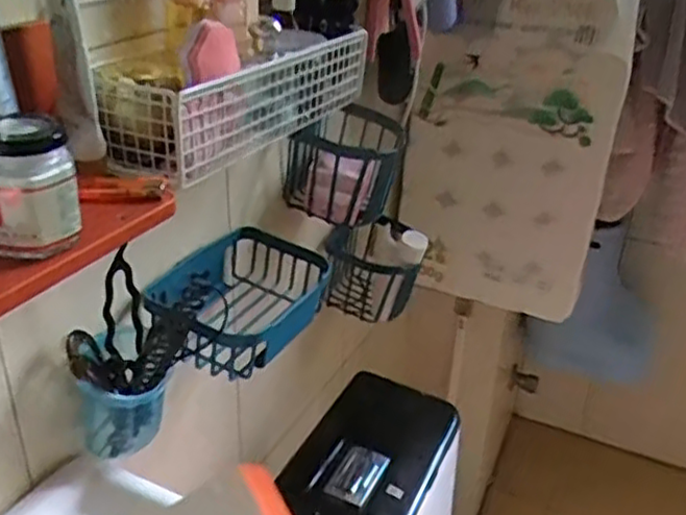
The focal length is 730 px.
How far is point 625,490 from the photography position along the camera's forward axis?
65.84 inches

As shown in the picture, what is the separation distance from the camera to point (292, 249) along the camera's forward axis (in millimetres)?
773

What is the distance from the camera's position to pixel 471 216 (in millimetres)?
1165

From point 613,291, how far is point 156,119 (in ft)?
3.936

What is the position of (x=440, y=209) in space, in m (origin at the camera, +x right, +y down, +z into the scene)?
(0.156, -0.078, 1.177)

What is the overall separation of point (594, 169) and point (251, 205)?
527mm

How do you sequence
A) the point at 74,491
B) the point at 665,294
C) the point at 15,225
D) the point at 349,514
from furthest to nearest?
1. the point at 665,294
2. the point at 349,514
3. the point at 74,491
4. the point at 15,225

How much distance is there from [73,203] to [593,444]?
5.422 ft

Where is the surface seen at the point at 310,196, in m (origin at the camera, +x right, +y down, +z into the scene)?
(-0.038, -0.071, 0.850)

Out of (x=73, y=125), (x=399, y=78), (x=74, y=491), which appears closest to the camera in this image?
(x=73, y=125)

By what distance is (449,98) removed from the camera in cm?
109.2

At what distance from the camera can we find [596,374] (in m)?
1.555

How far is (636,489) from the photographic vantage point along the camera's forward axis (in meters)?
1.675

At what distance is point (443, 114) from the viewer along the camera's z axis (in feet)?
3.635

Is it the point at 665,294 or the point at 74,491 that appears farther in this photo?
the point at 665,294

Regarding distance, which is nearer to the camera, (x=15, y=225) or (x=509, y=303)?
(x=15, y=225)

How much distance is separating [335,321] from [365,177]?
430 millimetres

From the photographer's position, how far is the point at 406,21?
0.917 meters

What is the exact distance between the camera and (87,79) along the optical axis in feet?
1.522

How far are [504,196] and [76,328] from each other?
2.389ft

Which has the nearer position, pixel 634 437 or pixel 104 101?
pixel 104 101

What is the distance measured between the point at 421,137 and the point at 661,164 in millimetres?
381

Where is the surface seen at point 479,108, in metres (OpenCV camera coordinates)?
(0.200, -0.218, 1.077)
